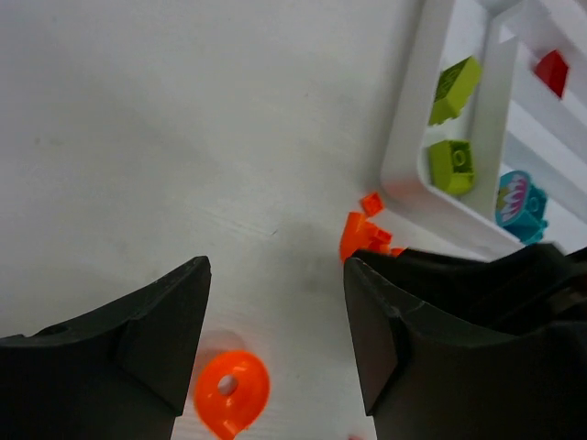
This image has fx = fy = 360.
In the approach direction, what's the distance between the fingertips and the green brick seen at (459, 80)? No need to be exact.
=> Approx. 212 mm
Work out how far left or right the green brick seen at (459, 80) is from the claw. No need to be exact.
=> Right 151 mm
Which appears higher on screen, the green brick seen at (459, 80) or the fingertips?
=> The green brick seen at (459, 80)
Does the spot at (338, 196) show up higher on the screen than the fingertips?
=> Yes
